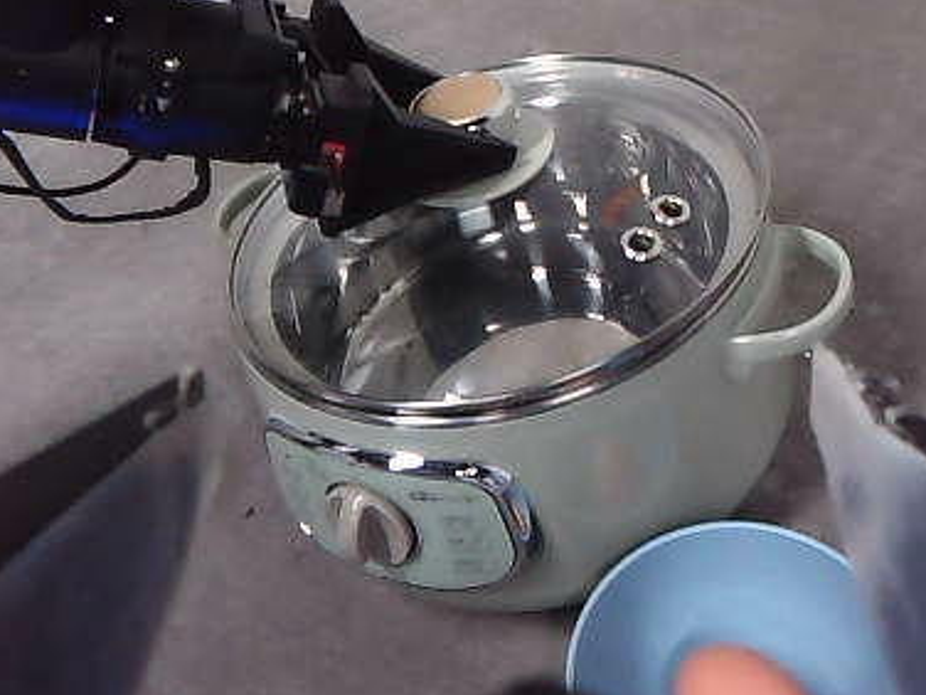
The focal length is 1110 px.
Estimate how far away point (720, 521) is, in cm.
42.7
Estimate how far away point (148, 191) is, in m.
0.800
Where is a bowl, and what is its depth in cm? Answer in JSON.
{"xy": [744, 582], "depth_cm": 43.0}
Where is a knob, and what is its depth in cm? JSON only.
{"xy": [373, 533], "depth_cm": 42.2}
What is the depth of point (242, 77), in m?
0.394
